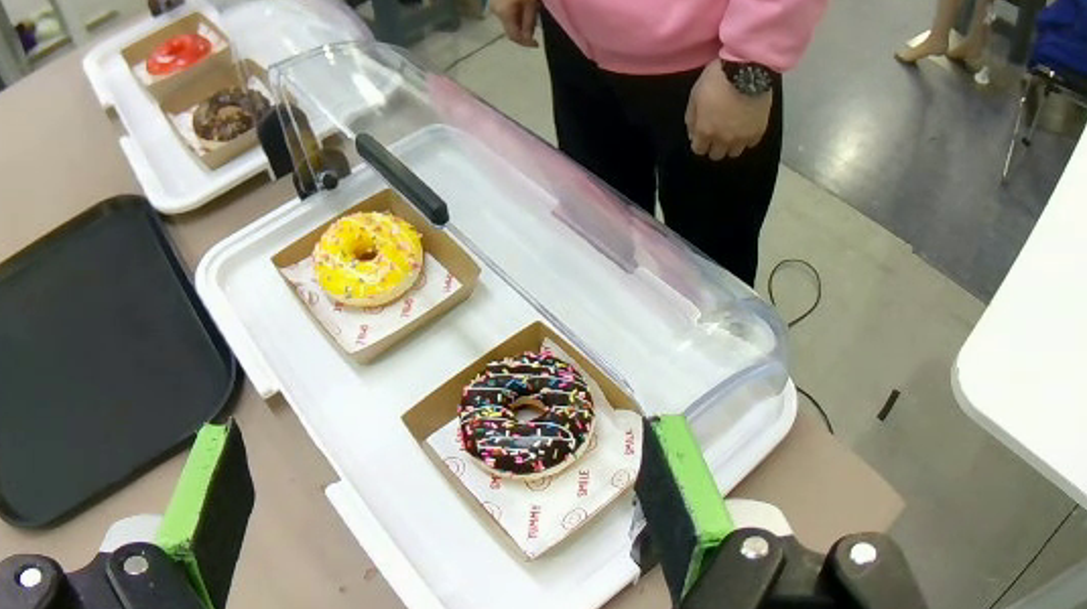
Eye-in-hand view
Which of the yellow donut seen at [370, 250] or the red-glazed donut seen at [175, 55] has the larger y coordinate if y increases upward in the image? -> the red-glazed donut
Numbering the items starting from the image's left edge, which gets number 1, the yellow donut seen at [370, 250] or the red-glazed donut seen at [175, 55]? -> the red-glazed donut
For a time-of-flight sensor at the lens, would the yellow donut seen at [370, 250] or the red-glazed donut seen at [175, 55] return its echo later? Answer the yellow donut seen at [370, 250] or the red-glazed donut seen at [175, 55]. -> the red-glazed donut
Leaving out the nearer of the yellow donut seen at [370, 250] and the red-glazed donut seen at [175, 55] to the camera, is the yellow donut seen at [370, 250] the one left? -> no
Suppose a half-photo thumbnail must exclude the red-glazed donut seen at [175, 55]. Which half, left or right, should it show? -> right
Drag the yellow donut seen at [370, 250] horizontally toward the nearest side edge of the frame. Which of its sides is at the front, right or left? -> left
